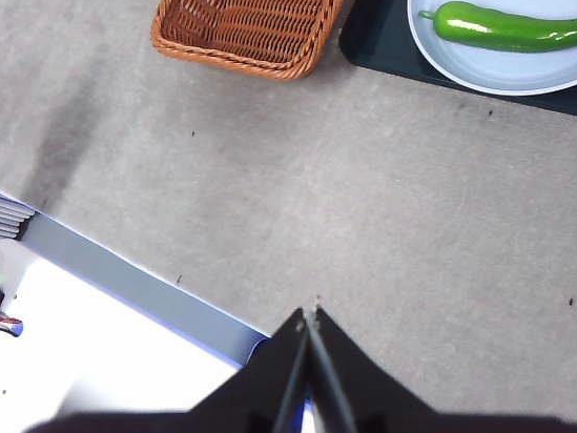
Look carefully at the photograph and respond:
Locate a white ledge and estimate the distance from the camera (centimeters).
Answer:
(102,346), 50.4 centimeters

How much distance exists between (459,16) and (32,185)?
1.692 ft

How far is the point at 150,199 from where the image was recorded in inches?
20.50

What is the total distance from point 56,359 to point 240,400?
518 millimetres

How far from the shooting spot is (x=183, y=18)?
1.646ft

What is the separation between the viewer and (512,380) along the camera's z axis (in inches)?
13.52

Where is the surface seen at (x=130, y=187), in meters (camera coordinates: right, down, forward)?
(-0.174, -0.032, 0.536)

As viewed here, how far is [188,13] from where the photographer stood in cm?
50.4

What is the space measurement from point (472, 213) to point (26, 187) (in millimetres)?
521

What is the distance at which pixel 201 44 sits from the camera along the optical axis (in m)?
0.52

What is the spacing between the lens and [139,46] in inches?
23.01

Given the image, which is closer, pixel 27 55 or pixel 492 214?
pixel 492 214

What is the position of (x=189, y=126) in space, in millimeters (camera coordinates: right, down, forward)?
(-107, -98, 525)

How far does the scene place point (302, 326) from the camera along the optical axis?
115 millimetres

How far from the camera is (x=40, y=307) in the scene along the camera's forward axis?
551mm

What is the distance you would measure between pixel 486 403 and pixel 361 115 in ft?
0.88

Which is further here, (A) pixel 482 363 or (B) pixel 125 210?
(B) pixel 125 210

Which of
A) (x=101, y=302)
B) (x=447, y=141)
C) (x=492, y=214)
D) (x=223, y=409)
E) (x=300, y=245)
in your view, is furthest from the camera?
(x=101, y=302)
